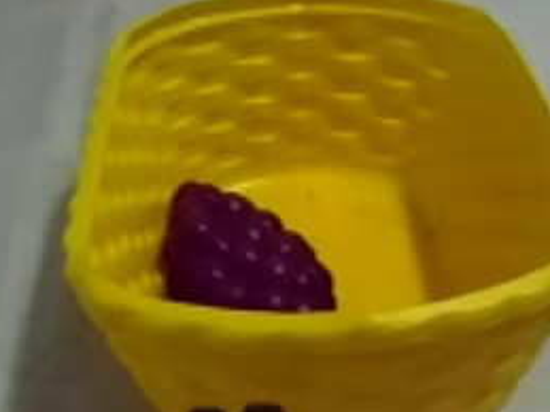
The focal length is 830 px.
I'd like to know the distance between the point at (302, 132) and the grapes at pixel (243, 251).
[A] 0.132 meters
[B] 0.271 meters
A
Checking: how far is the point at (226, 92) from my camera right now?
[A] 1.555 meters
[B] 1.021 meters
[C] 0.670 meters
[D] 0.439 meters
D
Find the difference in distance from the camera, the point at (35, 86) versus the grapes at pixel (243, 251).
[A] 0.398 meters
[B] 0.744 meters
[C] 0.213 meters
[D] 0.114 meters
C
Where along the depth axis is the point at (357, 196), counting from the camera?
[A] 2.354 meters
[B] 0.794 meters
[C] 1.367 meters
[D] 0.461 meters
D
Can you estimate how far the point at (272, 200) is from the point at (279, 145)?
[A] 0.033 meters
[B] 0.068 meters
A
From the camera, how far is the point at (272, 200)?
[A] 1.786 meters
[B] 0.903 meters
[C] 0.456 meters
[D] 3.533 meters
C
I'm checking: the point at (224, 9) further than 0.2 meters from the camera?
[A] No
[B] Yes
B
